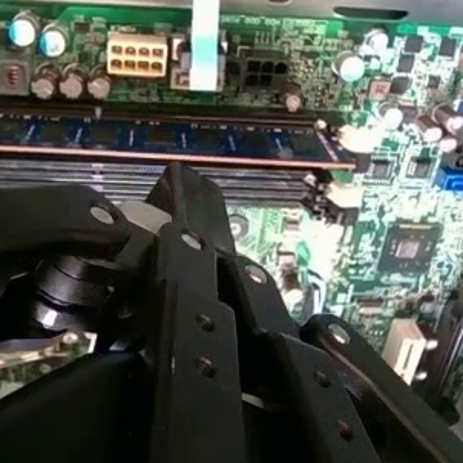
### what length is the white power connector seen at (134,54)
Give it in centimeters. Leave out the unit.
1.9

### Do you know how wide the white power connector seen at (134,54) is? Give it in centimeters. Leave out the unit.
1.3

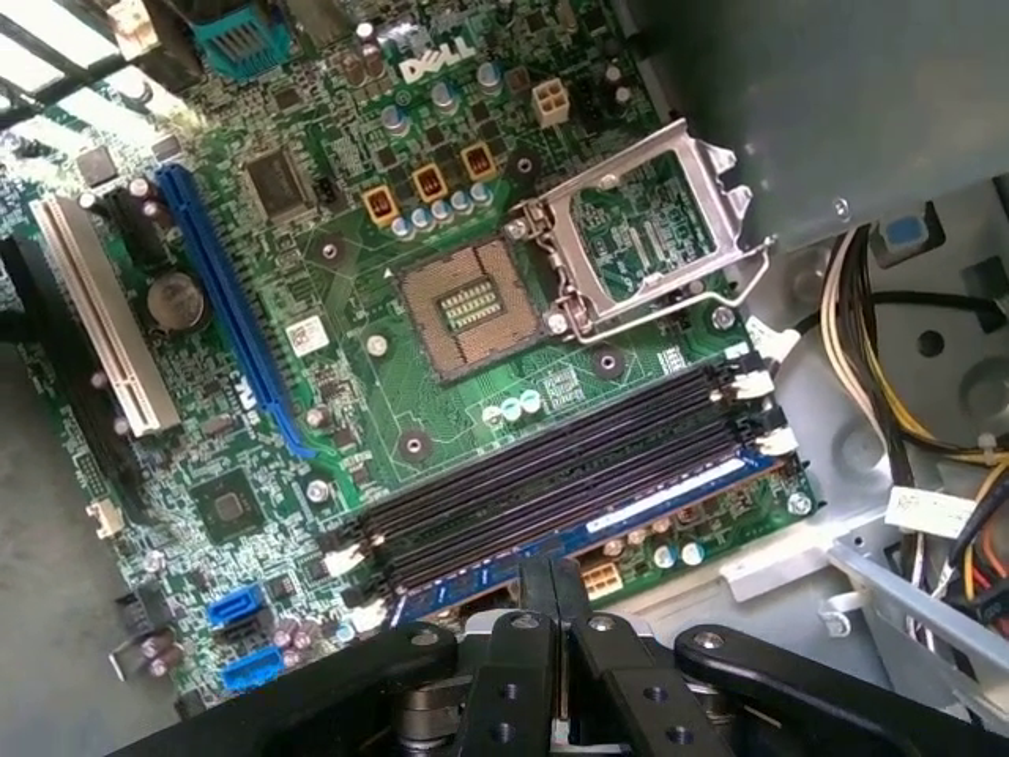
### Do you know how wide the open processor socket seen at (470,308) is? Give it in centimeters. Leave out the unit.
4.0

